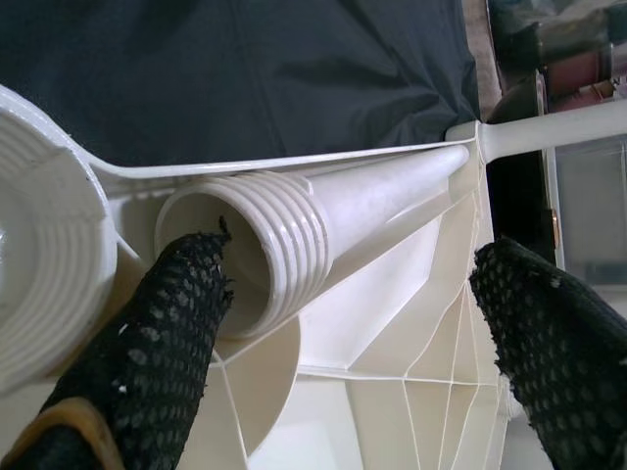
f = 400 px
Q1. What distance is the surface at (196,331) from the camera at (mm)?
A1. 72 mm

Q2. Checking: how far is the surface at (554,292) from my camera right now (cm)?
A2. 7.4 cm

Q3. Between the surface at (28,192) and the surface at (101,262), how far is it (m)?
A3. 0.017 m

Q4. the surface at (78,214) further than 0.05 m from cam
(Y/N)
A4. Y

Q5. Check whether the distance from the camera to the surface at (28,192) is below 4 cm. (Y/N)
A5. N

